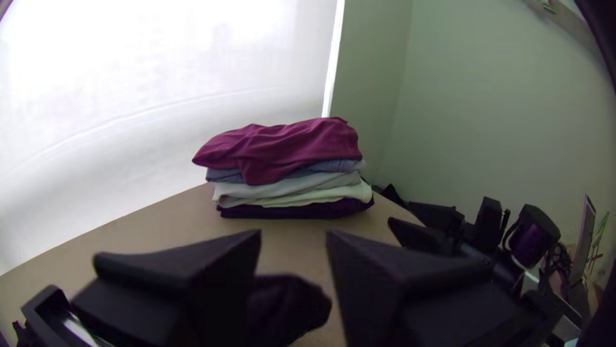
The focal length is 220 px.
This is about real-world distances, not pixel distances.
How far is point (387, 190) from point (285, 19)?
1618mm

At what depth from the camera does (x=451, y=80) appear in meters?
1.147

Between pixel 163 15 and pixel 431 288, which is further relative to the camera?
pixel 163 15

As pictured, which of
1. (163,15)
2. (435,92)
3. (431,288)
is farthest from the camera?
(435,92)

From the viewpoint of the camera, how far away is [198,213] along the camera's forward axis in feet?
1.488

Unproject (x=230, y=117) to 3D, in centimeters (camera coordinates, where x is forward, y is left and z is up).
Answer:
(60.8, 18.1, 17.3)

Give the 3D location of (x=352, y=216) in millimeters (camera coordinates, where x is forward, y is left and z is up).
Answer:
(490, -138, -90)

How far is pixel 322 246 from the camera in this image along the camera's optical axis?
413 mm

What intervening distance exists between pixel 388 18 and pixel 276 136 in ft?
3.798

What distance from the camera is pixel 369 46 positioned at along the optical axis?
3.072ft

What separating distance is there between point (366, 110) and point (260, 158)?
3.218ft

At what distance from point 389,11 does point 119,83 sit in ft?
4.483

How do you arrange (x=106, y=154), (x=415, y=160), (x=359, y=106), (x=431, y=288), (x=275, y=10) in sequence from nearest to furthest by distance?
(x=431, y=288) < (x=106, y=154) < (x=275, y=10) < (x=359, y=106) < (x=415, y=160)

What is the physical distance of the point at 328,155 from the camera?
416mm

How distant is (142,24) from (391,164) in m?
1.847

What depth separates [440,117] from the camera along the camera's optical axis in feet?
4.260

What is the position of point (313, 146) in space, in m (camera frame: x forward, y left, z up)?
(0.426, -0.041, 0.061)

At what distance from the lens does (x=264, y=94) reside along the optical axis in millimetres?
659

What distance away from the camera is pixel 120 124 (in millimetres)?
379

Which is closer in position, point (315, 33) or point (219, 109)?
point (219, 109)

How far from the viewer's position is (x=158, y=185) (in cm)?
51.1

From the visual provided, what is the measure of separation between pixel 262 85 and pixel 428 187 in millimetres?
1512

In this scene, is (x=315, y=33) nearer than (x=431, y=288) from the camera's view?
No
